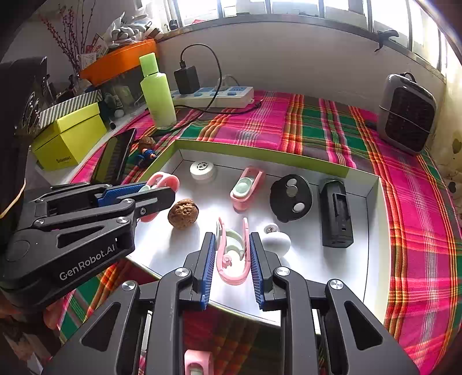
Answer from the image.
Teleop here, how wide is the white round cap at (203, 171) so I can set the jaws? (in centimetres) Round it. 3
I want to know how far the white round cap at (203, 171) is from the black block at (336, 213). (in centimetres) Round it. 14
Estimate depth: the white round cap at (203, 171). (in centimetres) Round it. 19
What depth does the camera see the black block at (336, 213) at? (in centimetres) Round it. 13
